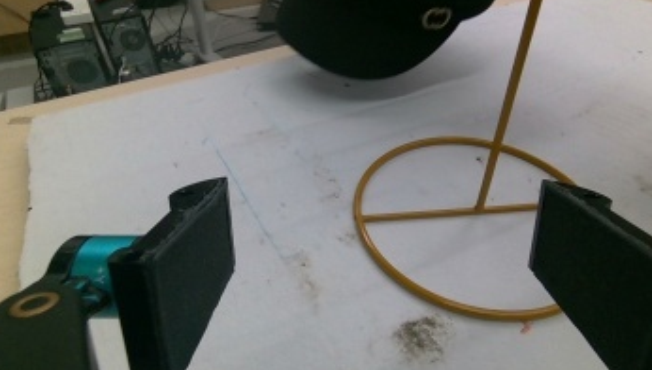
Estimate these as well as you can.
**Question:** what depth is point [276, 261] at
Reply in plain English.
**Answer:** The z-distance from the camera to point [276, 261] is 248mm.

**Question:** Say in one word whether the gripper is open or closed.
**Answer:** Open

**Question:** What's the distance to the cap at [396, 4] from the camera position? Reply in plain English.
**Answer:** The cap at [396, 4] sits 321mm from the camera.

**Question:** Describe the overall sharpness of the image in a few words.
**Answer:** Slightly soft and grainy

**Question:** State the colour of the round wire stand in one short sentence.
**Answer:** The stand is a golden yellow-brown.

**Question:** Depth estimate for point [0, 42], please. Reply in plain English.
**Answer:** The z-distance from the camera to point [0, 42] is 2073mm.

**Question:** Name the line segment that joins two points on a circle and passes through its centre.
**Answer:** A diameter

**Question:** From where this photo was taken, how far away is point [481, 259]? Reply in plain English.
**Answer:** In camera coordinates, point [481, 259] has a depth of 242mm.

